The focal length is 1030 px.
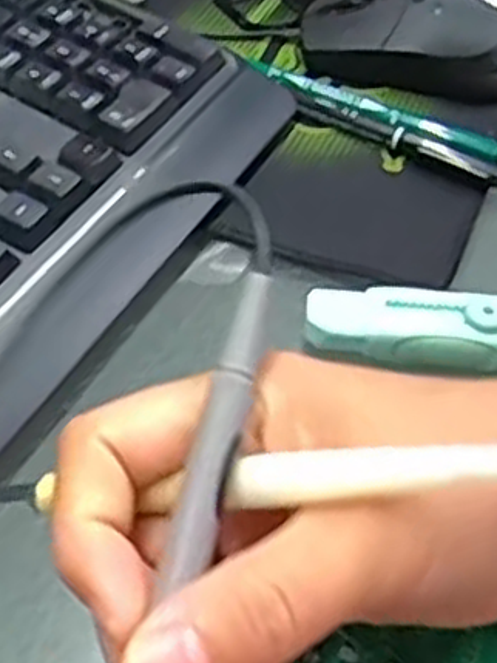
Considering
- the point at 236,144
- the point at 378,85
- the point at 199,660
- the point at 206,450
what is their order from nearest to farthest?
the point at 199,660 → the point at 206,450 → the point at 236,144 → the point at 378,85

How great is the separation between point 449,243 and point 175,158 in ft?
0.371

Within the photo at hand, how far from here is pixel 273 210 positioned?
406mm

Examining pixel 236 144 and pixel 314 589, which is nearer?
pixel 314 589

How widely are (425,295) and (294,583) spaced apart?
0.580ft

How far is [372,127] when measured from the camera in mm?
438

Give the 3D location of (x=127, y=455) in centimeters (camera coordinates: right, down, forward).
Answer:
(-2.5, 2.6, 22.8)

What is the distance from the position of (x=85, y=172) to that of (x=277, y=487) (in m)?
0.189

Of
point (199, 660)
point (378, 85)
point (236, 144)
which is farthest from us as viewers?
point (378, 85)

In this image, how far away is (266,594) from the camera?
204 millimetres

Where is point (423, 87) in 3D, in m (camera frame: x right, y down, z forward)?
(0.080, -0.112, 0.457)

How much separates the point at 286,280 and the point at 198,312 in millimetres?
36

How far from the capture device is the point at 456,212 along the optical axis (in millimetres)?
413

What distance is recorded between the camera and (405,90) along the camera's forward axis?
1.507ft

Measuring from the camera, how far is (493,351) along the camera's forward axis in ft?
1.157

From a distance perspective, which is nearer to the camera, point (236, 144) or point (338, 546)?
point (338, 546)

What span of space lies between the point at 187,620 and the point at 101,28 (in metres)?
0.296

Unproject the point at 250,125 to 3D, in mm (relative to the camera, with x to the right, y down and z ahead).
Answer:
(1, -86, 425)

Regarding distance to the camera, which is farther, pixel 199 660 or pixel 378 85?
pixel 378 85

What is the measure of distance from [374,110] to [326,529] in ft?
0.880

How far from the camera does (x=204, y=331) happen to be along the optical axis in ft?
1.232

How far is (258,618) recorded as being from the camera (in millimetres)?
202

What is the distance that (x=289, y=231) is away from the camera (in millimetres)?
401
